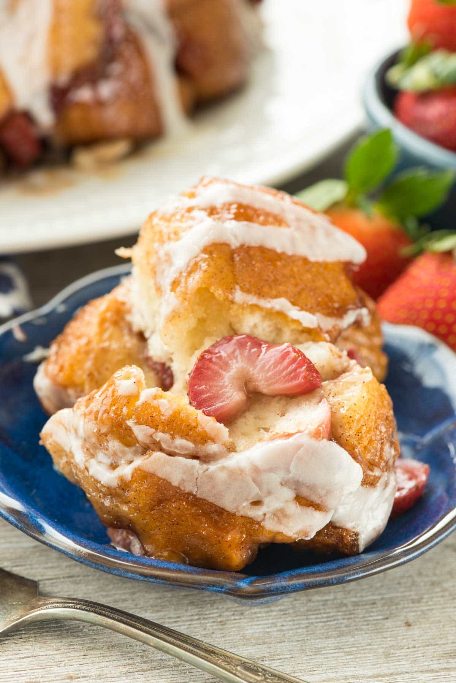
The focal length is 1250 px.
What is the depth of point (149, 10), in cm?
60.2
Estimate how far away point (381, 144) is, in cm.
47.5
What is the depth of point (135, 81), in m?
0.599
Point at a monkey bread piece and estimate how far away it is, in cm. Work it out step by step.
Pixel: (229, 386)
Edge pixels: (221, 569), (234, 184)
Size in the image = sqrt((234 - 221)^2 + (569 - 184)^2) = 385 px
Physical size: about 10.6 cm
Depth = focal length * physical size / size in the image = 1250 * 10.6 / 385 = 34.4 cm
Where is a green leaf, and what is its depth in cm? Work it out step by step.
Pixel: (370, 162)
Edge pixels: (347, 200), (390, 130)
Size in the image = sqrt((390 - 347)^2 + (200 - 130)^2) = 82 px
Physical size: about 3.1 cm
Depth = focal length * physical size / size in the image = 1250 * 3.1 / 82 = 47.3 cm
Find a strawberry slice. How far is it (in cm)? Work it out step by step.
Pixel: (247, 374)
Edge pixels: (189, 385), (312, 363)
Size in the image = sqrt((312 - 189)^2 + (385 - 363)^2) = 125 px
Physical size: about 3.4 cm
Depth = focal length * physical size / size in the image = 1250 * 3.4 / 125 = 34.0 cm
